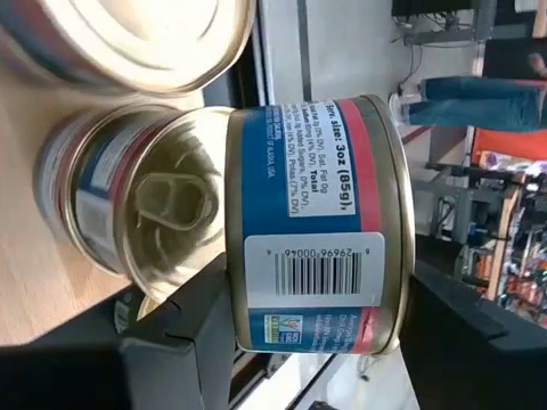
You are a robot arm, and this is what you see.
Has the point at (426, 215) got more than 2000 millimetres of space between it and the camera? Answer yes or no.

Yes.

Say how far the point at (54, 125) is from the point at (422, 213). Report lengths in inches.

140.6

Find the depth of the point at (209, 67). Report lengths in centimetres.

16.6

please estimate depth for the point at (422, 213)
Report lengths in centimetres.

342.1

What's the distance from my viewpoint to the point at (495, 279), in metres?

3.093

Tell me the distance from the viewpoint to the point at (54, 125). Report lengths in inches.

7.2

